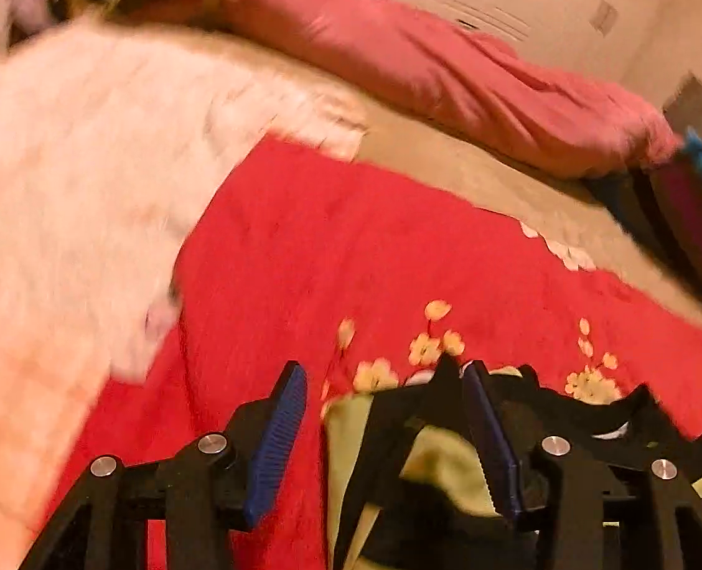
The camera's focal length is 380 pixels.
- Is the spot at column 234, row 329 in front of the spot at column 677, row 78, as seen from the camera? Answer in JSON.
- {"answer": true}
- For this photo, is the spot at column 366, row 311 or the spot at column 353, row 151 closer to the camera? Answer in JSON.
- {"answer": "spot at column 366, row 311"}
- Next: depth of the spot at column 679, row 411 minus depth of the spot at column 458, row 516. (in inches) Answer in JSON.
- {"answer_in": 6}
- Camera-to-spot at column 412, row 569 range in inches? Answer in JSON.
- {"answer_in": 5}
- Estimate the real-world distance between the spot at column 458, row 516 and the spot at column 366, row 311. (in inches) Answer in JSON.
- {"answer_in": 6}
